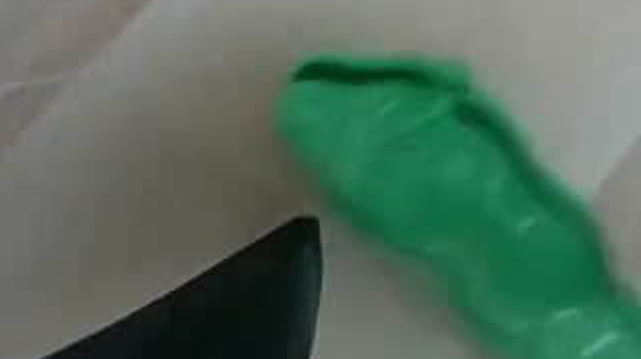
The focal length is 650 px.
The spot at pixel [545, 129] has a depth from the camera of 12.5 cm.
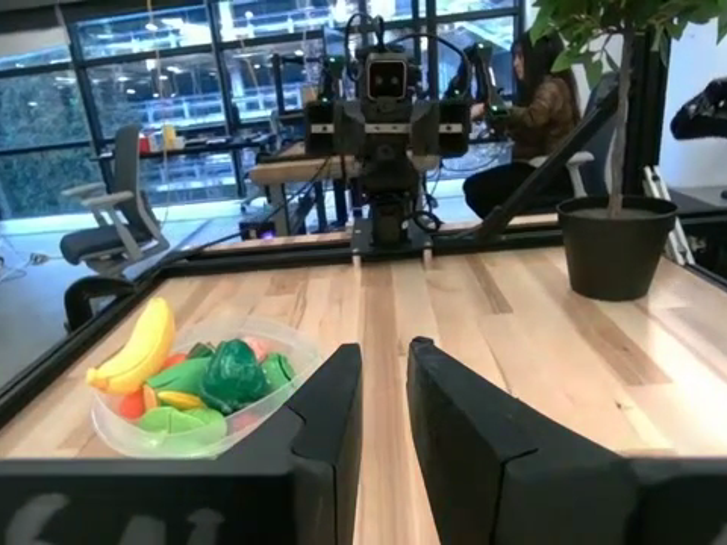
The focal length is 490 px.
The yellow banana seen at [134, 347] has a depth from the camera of 38.9 cm.
